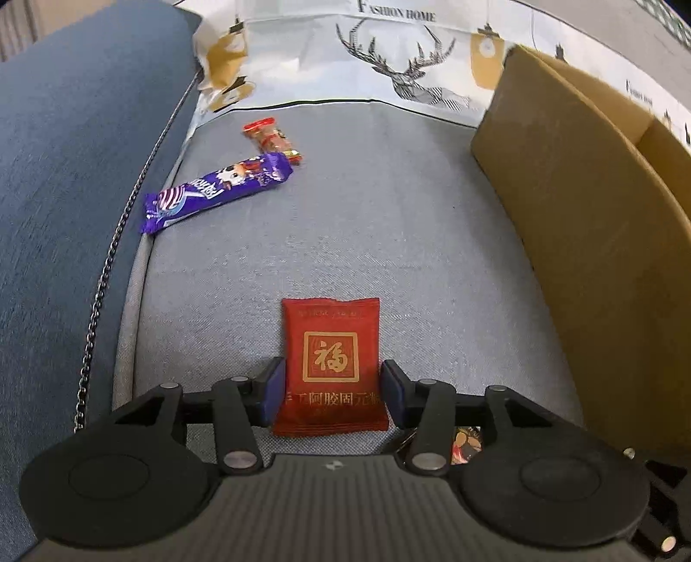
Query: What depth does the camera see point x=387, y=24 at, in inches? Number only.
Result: 13.7
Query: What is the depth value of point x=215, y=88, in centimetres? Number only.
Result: 34.2
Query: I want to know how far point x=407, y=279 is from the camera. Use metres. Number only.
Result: 0.205
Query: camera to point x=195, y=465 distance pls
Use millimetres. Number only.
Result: 55
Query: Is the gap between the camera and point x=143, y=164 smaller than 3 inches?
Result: No.
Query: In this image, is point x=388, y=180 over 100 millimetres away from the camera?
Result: Yes.
